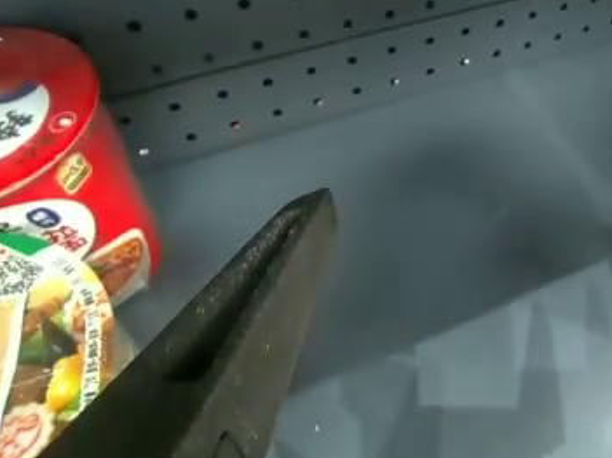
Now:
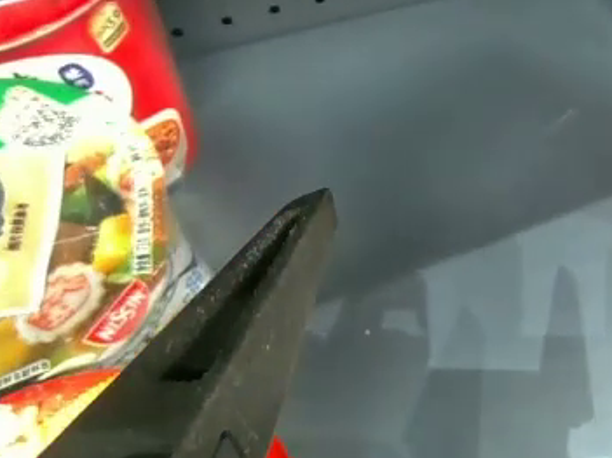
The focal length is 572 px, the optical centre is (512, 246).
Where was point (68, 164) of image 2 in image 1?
[28, 310]
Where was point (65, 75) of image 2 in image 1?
[32, 218]
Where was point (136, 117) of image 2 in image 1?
[99, 244]
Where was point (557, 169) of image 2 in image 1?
[496, 261]
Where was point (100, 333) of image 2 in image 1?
out of view
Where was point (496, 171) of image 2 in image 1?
[439, 266]
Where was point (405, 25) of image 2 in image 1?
[357, 130]
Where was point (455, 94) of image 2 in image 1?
[403, 194]
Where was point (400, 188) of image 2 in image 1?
[349, 287]
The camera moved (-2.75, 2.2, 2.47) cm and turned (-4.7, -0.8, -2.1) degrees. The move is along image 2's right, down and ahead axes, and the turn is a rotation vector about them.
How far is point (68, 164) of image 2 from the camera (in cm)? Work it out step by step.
Match in image 1: (28, 310)
Lens distortion: too large to triangulate
Depth: about 15.0 cm
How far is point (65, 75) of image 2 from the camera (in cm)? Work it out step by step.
Match in image 1: (32, 218)
Lens distortion: too large to triangulate
Depth: about 18.1 cm
